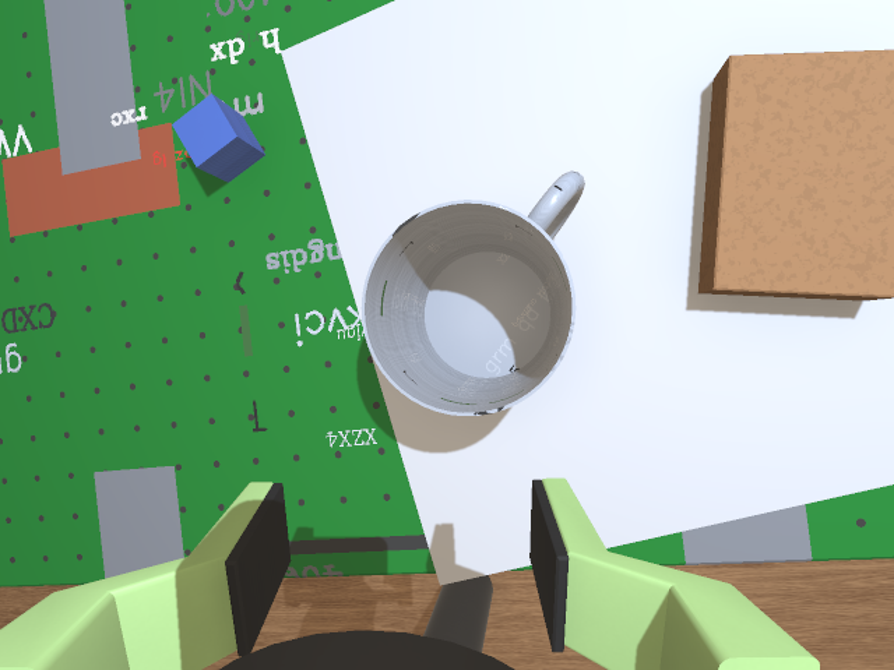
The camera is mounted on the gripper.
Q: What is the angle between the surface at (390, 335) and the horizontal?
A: 88°
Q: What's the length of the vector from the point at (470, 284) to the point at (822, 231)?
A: 167mm
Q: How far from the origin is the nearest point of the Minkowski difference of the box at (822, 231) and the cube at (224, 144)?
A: 250mm
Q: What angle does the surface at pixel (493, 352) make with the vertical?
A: 90°
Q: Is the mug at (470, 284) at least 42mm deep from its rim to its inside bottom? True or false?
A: true
